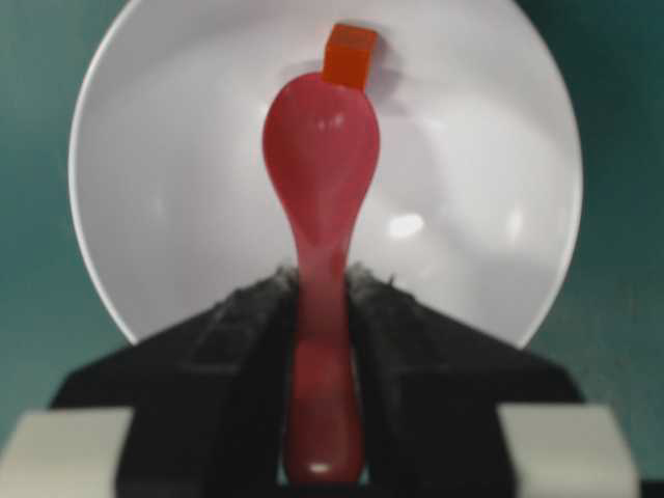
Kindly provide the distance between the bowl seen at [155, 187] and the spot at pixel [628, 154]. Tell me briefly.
About 7.0 inches apart.
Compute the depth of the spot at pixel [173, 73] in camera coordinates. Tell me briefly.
9.1 inches.
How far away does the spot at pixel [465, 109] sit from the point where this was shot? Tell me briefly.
9.4 inches.
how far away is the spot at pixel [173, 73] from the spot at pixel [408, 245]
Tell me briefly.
Estimated: 4.2 inches.
